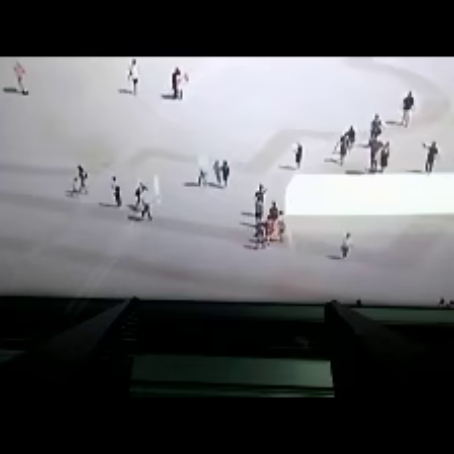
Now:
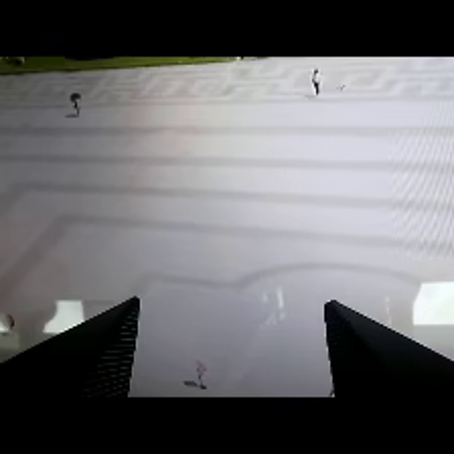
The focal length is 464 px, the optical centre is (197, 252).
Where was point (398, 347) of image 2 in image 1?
on the gripper
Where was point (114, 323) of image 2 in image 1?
on the gripper
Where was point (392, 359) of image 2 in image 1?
on the gripper
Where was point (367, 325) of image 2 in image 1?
on the gripper
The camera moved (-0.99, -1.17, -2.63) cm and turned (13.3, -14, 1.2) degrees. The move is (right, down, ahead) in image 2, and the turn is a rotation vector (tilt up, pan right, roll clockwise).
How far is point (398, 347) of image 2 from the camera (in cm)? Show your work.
Match in image 1: it moves with the camera, so can't triangulate
Depth by eye ≈ 13.1 cm
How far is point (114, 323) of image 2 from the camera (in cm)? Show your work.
Match in image 1: it moves with the camera, so can't triangulate
Depth by eye ≈ 15.2 cm
